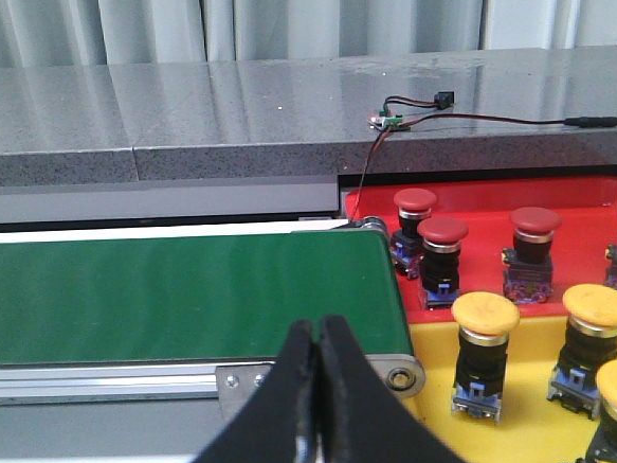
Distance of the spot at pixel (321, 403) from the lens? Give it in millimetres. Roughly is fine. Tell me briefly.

It's 91 millimeters away.

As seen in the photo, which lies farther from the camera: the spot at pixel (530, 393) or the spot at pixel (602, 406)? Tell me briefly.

The spot at pixel (530, 393) lies farther out.

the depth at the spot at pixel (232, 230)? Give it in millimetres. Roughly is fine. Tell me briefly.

596 millimeters, roughly.

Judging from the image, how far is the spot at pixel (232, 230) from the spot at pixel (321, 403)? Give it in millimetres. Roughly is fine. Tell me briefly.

approx 514 millimeters

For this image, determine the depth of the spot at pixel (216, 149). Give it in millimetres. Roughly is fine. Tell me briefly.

559 millimeters from the camera.

